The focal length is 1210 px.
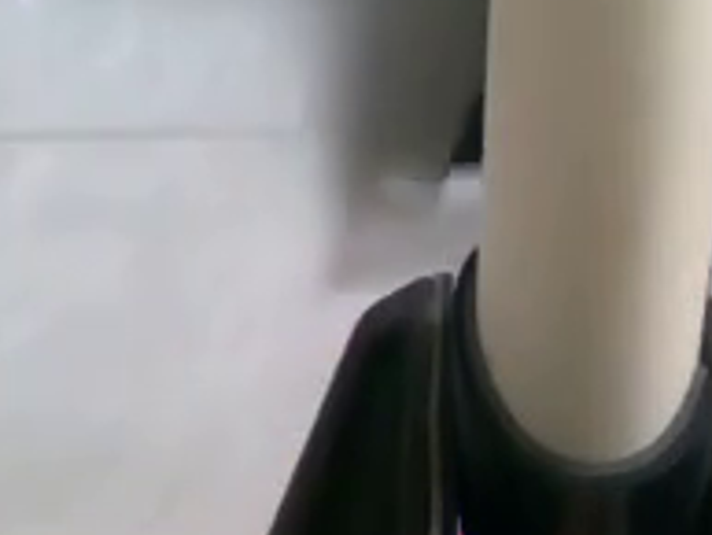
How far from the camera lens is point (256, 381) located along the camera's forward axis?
0.783 meters

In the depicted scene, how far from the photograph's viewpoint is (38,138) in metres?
0.651

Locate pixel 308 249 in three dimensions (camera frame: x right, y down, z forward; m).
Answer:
(-0.029, -0.010, 0.782)

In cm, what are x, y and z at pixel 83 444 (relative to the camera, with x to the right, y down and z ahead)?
(-15.9, 10.5, 71.4)

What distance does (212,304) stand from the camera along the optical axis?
0.747 meters

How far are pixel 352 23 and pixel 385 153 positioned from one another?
0.290 ft

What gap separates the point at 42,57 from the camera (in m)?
0.643

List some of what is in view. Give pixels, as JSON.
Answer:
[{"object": "knife handle", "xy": [614, 38]}]

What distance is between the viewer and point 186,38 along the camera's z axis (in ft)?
2.267

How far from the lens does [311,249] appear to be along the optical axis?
0.784 metres

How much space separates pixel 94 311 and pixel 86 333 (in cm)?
1.3

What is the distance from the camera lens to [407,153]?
2.677 ft

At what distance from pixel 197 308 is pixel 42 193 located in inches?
4.87

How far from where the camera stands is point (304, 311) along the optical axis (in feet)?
2.611
